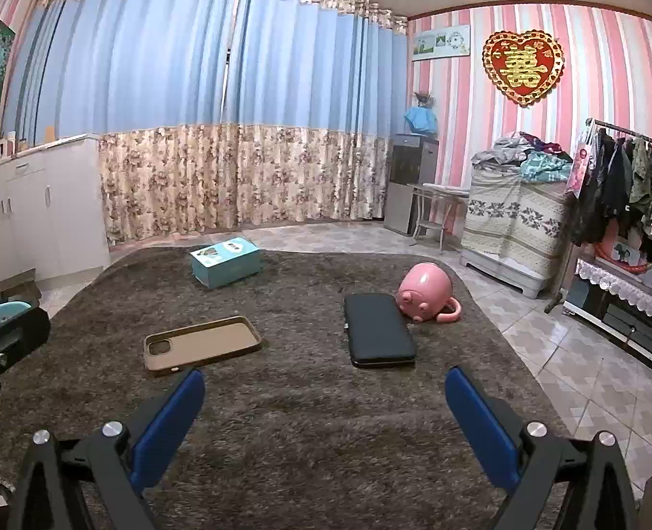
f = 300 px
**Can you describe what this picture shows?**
A gripper with blue-padded fingers faces a dark, fuzzy surface holding a teal box, a tan phone case, a black flat case and a pink rounded object, in a room with curtains, furniture and hanging clothes.

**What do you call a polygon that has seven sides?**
A heptagon

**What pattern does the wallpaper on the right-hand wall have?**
Pink and white vertical stripes

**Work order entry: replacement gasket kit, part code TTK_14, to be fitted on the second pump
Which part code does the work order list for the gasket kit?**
The part code listed is TTK_14.

**What depth does the camera see the teal box at (225,262) at in m?**
0.47 metres

